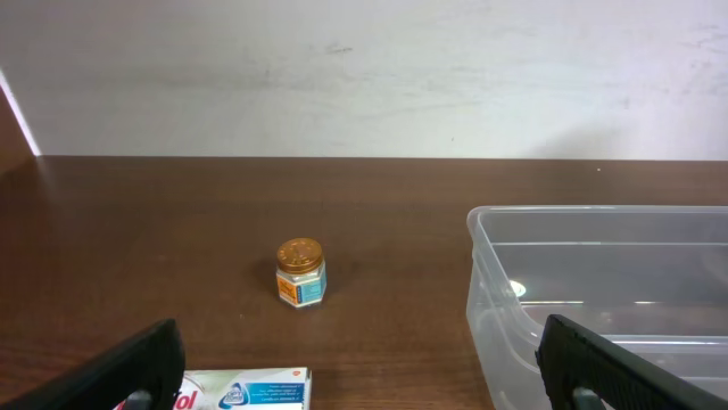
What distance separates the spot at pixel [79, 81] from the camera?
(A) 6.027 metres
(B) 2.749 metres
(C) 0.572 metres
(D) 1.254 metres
C

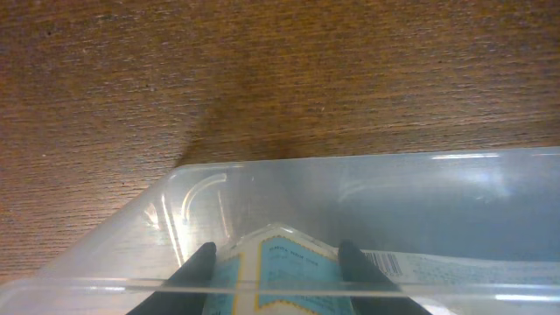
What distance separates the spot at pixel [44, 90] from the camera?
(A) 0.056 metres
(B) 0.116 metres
B

